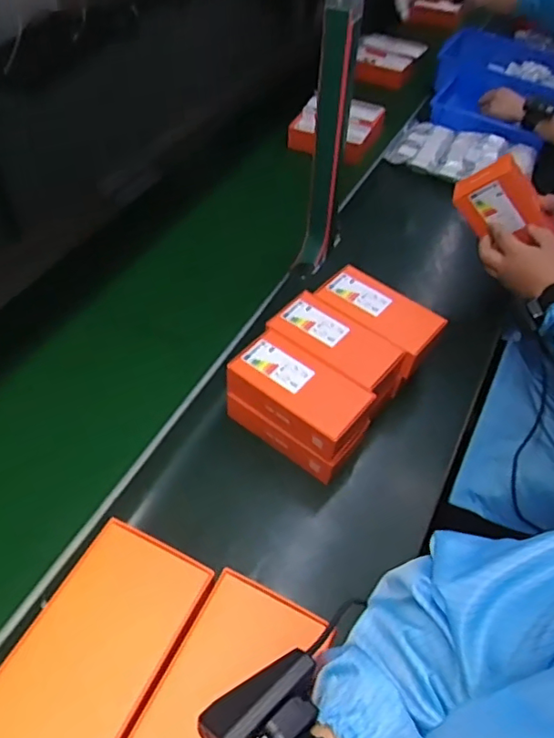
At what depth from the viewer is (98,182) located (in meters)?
1.381

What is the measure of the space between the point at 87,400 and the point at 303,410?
392 millimetres

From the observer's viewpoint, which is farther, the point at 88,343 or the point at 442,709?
the point at 88,343

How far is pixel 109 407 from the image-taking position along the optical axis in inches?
36.78

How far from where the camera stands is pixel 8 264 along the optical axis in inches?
56.35

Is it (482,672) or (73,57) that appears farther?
(73,57)

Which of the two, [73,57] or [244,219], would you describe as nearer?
[244,219]

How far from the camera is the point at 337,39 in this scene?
812 mm

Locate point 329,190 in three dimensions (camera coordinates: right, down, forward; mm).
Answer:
(92, -311, 995)

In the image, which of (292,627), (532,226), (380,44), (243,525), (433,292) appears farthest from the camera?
(380,44)

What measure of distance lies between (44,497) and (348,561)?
1.630 ft

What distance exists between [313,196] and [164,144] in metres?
0.544

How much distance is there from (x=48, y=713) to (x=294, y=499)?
0.418 m

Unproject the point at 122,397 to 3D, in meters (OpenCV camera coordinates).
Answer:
(-0.253, 0.047, 0.933)

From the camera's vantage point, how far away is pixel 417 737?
12.07 inches

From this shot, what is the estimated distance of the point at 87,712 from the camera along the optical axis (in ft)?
1.536

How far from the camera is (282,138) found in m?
1.361

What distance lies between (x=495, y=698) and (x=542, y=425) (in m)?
0.840

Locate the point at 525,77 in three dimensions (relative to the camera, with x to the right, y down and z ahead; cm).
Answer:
(63.8, -74.8, 146.2)

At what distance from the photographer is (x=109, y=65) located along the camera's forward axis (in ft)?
5.394

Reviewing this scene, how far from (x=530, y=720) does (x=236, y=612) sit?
0.771 feet

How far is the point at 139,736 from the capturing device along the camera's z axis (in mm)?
379

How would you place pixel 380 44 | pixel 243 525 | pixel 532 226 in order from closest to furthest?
pixel 243 525
pixel 532 226
pixel 380 44
